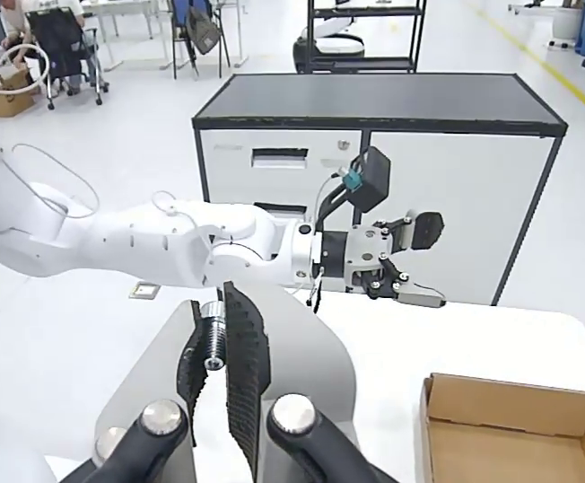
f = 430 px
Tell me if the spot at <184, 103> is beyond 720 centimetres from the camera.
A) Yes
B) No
B
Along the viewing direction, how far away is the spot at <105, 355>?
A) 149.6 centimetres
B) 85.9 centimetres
A
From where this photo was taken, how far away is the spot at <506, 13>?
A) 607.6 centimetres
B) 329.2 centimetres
A
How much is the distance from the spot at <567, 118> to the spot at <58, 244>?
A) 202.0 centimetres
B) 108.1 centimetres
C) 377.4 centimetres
C
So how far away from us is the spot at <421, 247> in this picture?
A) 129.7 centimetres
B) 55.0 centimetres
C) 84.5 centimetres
B
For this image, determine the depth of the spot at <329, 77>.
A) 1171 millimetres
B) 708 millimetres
A
